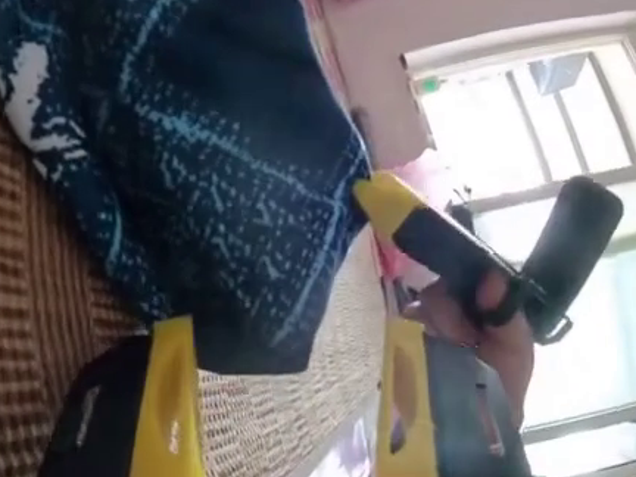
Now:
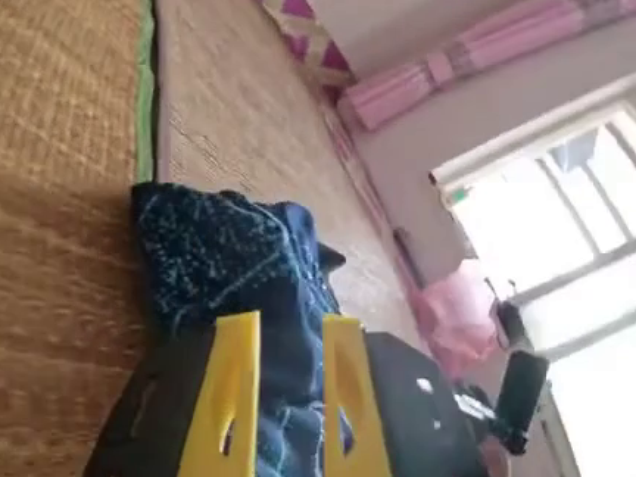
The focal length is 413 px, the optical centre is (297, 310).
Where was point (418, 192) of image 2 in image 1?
[386, 73]
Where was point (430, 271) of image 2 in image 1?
[385, 156]
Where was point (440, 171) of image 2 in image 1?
[414, 56]
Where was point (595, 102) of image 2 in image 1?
[593, 27]
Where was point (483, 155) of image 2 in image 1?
[463, 50]
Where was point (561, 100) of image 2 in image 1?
[558, 15]
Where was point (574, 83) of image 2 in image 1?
[575, 1]
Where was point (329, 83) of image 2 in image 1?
out of view
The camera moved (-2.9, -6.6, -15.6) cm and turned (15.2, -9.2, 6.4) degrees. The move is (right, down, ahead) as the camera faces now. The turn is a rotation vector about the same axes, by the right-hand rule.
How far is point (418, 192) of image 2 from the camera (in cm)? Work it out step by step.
In image 1: (386, 73)
Lens distortion: too large to triangulate
Estimated depth ~ 197.6 cm
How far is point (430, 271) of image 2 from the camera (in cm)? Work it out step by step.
In image 1: (385, 156)
Lens distortion: too large to triangulate
Estimated depth ~ 186.4 cm
